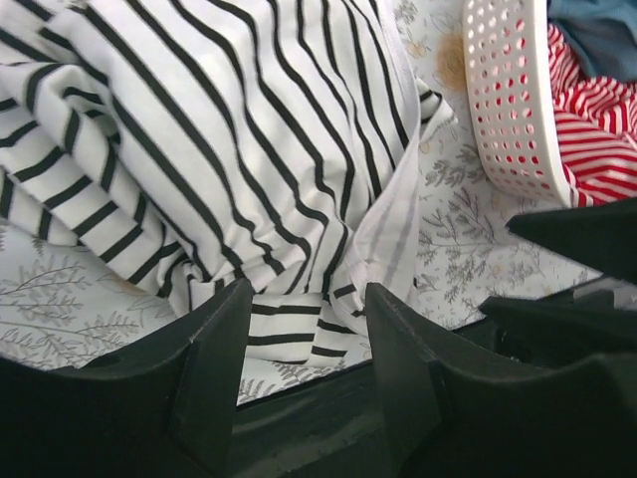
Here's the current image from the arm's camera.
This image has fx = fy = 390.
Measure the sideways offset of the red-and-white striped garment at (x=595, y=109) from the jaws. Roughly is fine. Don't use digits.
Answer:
Right twenty-five centimetres
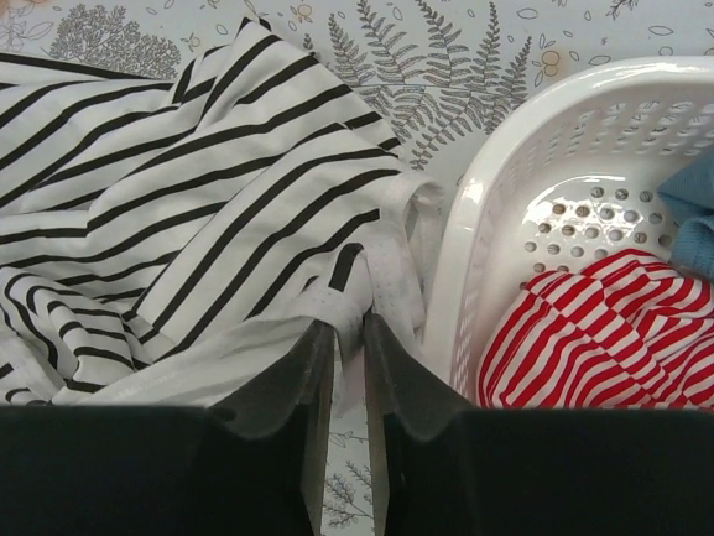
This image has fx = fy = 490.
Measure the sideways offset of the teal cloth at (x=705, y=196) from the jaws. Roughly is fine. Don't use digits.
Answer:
Right fifteen centimetres
